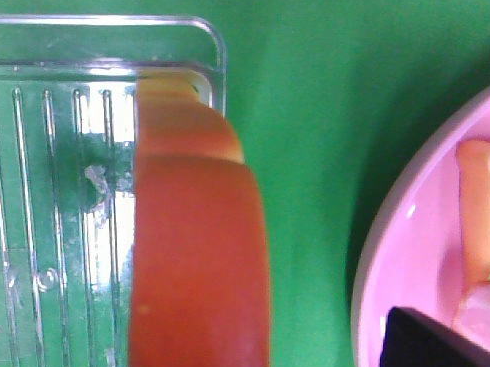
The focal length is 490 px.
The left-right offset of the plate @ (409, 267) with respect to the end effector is 9.1 cm right.
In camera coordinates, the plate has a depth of 20.1 cm.
